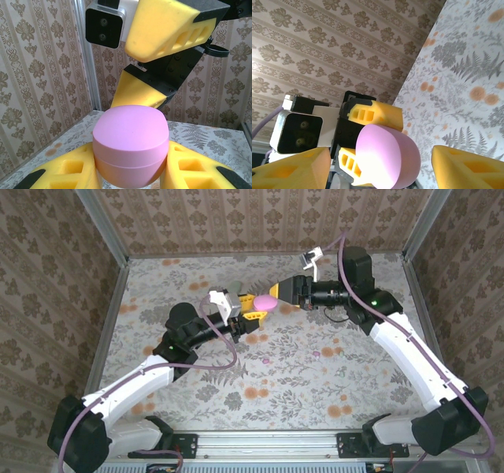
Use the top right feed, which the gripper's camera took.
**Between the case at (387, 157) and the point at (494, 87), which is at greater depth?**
the point at (494, 87)

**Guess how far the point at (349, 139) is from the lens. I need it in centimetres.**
18.3 centimetres

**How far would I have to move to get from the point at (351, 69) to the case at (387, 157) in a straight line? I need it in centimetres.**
66.1 centimetres

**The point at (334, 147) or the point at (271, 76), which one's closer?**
the point at (334, 147)

